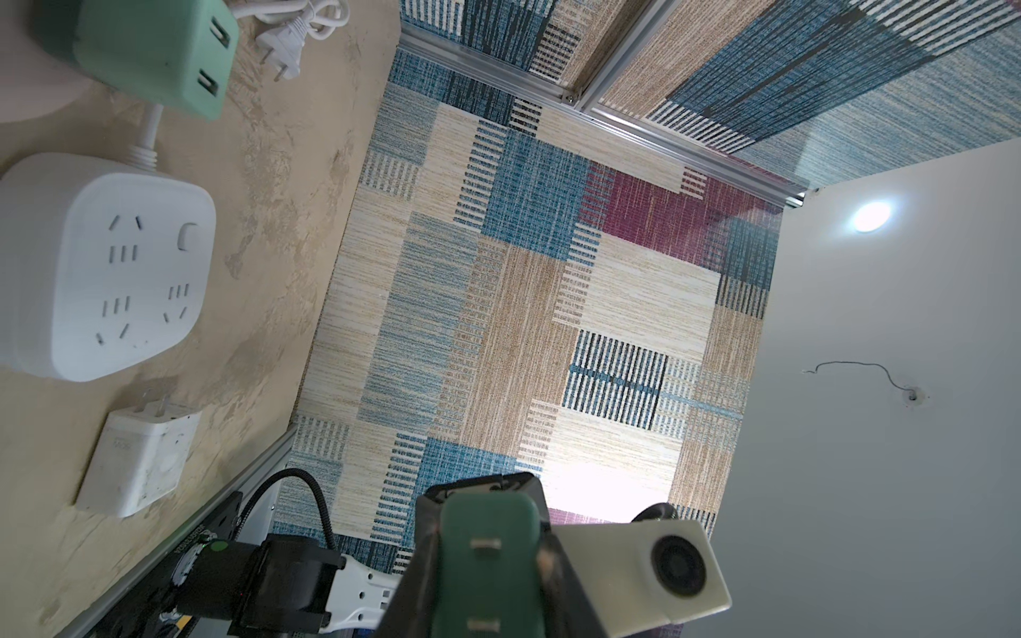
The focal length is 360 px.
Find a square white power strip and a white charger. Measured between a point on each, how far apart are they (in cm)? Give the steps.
Square white power strip: at (108, 229), depth ≈ 16.2 cm
White charger: at (136, 466), depth ≈ 22.6 cm
Difference in the image plane ≈ 13.7 cm
Depth difference = 22.6 - 16.2 = 6.4 cm
Straight-line distance = sqrt(difference in the image plane^2 + depth difference^2) = sqrt(13.7^2 + 6.4^2) = 15.1 cm
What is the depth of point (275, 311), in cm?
44.5
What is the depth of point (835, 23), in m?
0.46
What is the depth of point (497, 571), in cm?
8.7
